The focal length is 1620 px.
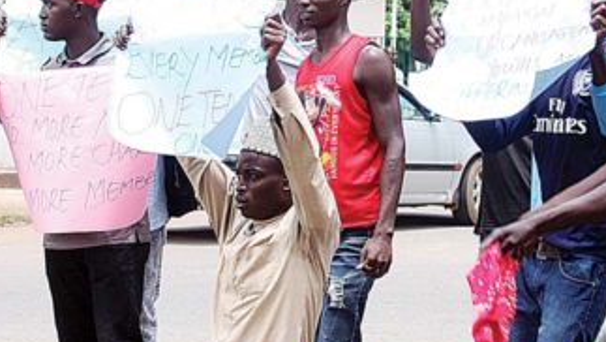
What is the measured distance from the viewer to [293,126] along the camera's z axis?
4.58 m

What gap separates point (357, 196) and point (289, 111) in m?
0.97

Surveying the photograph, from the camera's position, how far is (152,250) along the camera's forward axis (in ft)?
22.3

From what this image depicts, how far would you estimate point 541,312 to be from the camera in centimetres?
504

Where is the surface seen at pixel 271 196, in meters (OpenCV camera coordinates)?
(-0.09, 0.07, 4.79)

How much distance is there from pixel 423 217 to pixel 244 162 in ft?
39.7

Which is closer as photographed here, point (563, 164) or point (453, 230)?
point (563, 164)

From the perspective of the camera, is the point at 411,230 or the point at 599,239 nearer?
the point at 599,239

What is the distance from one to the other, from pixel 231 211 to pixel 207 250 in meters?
8.38

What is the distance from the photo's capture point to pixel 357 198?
550 centimetres

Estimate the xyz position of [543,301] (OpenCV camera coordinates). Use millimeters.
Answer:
(740, 402, 4994)

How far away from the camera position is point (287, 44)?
586cm

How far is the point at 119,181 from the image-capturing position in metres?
5.44

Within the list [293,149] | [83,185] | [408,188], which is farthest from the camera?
[408,188]

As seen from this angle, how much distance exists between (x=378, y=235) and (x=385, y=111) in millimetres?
434

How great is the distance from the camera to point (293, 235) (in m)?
4.79

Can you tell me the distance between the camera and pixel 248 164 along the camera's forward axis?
4.79 meters

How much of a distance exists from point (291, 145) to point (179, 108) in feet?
1.39

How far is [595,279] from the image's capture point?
4.92 m

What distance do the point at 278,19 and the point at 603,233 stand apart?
1.20 metres

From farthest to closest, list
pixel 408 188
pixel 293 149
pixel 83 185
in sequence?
pixel 408 188, pixel 83 185, pixel 293 149

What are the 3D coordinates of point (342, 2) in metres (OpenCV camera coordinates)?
(0.13, -0.57, 5.53)

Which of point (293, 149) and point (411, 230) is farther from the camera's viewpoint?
point (411, 230)
